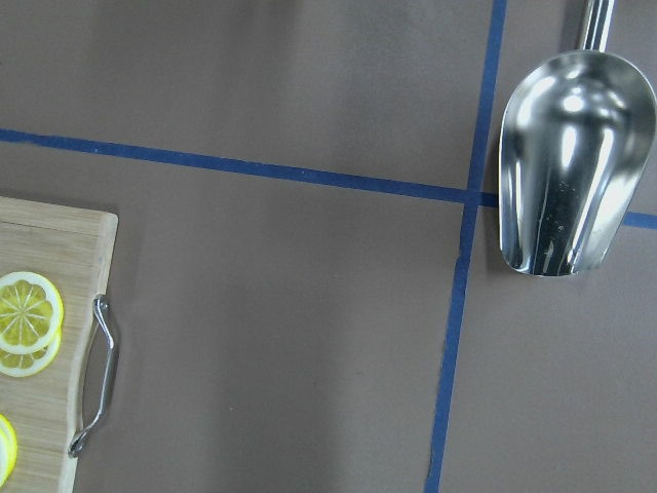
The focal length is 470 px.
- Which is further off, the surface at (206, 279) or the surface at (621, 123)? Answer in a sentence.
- The more distant is the surface at (206, 279).
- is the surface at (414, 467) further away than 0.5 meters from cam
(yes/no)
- No.
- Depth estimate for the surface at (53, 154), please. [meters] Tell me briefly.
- Around 0.369 meters.
